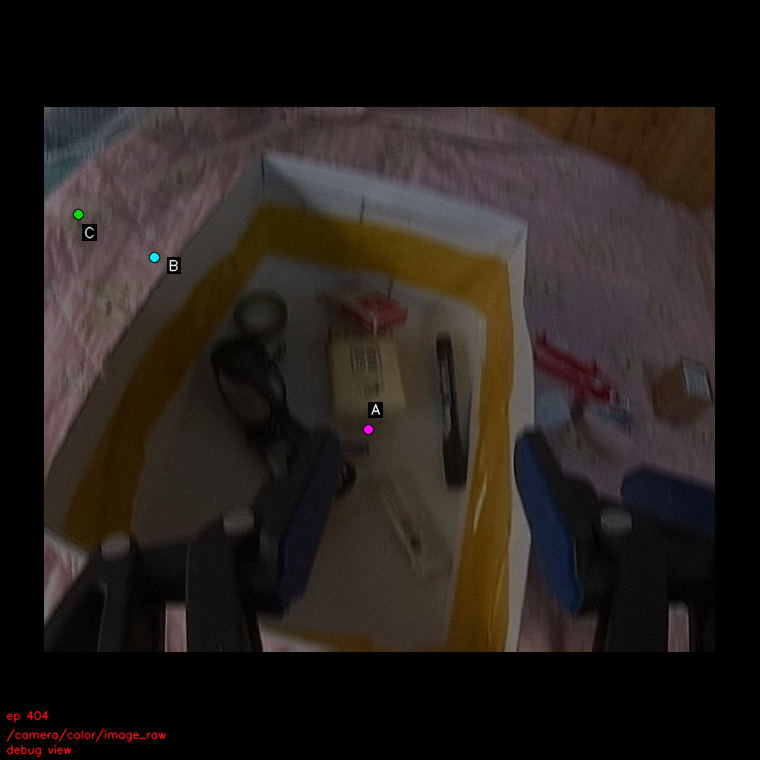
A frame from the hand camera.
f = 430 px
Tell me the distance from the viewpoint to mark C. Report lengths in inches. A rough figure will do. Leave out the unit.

14

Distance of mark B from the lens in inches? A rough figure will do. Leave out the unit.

15

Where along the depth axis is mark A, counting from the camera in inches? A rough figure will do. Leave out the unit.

13

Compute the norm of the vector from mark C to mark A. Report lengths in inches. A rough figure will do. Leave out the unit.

15

